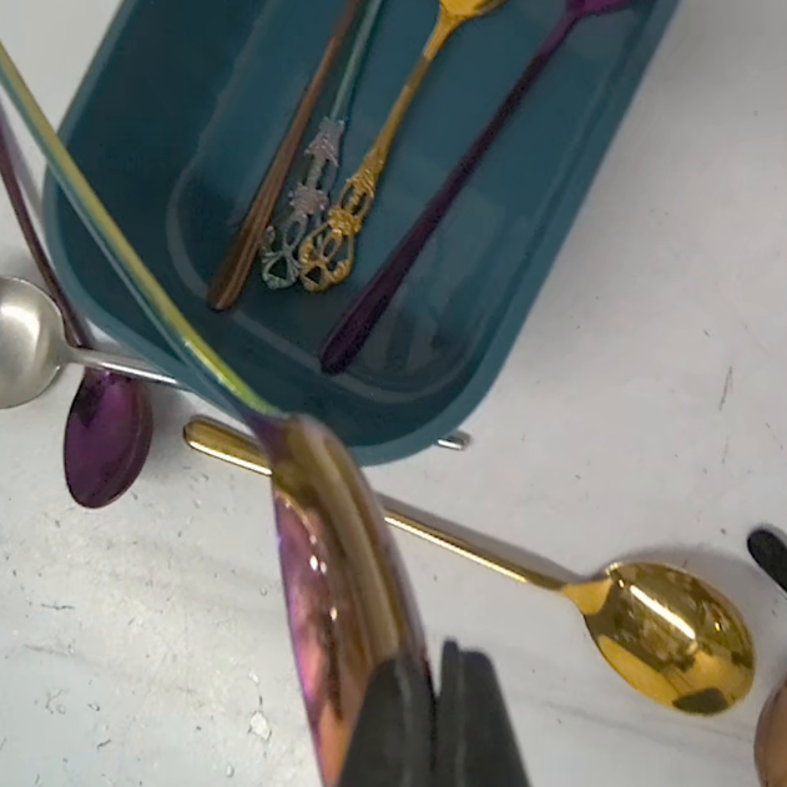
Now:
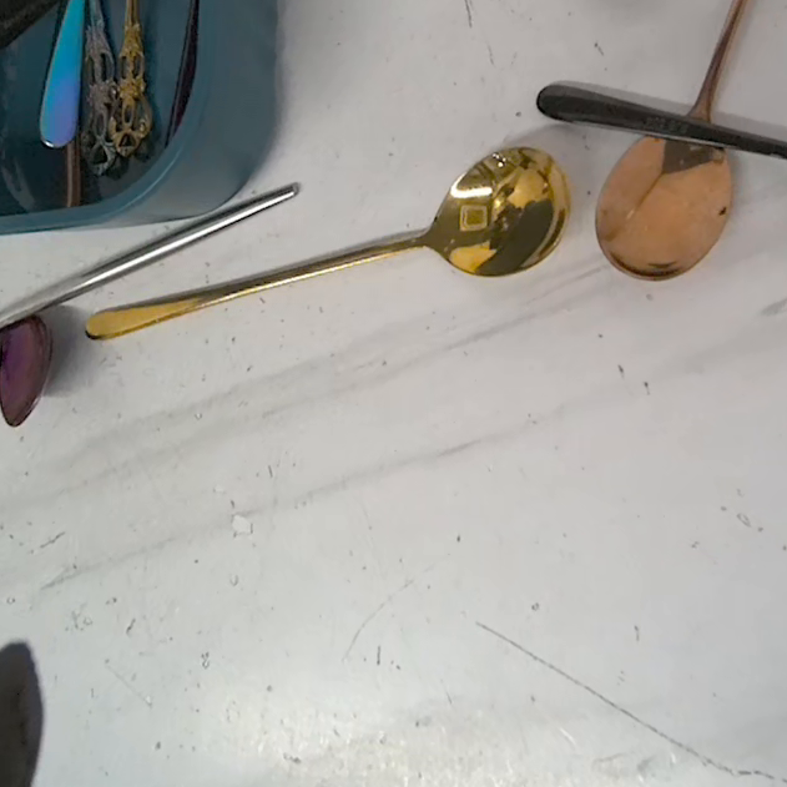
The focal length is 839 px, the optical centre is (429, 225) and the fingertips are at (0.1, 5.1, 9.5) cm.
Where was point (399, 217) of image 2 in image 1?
[556, 546]
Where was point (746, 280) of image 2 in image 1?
out of view
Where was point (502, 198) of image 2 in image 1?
[696, 650]
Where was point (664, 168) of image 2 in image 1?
out of view
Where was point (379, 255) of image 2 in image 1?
[523, 575]
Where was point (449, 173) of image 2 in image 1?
[628, 540]
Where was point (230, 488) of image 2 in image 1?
[264, 684]
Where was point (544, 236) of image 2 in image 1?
[710, 707]
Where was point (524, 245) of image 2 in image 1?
[689, 704]
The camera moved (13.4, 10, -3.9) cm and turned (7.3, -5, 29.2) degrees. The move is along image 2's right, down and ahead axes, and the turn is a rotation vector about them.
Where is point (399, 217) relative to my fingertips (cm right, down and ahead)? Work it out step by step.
Same point in image 1: (556, 546)
Lens distortion: small
Without the rotation = (556, 546) rotated by (-7.3, 5, -29.2) degrees = (819, 548)
Parallax in x = 819 - 399 = 420 px
Pixels from centre = 819 - 429 = 390 px
Depth = (focal length × move right - pixels from centre × move ahead) / parallax = (839 × 13.4 - 390 × (-3.9)) / 420 = (11242.6 - (-1521)) / 420 = 12763.6 / 420 = 30.4 cm
Right of the camera = (x - centre x) × depth / focal length = (399 - 429) × 30.4 / 839 = -1.1 cm
Down from the camera = (y - centre y) × depth / focal length = (217 - 225) × 30.4 / 839 = -0.3 cm
Offset = (right, down, depth) - fingertips = (-1.1, -0.3, 30.4) - (0.1, 5.1, 9.5) = (-1.2, -5.4, 20.9) cm
If I closed now, would that point be between the fingertips? no
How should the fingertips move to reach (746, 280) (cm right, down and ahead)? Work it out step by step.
Same point in image 1: out of view, so can't triangulate
Depth ≈ 26.5 cm
Right of the camera = (x - centre x) × depth / focal length = (746 - 429) × 26.5 / 839 = 10.0 cm
Down from the camera = (y - centre y) × depth / focal length = (280 - 225) × 26.5 / 839 = 1.7 cm
Offset = (right, down, depth) - fingertips = (10.0, 1.7, 26.5) - (0.1, 5.1, 9.5) = (9.9, -3.4, 17.0) cm
If I closed now, would that point be between the fingertips? no
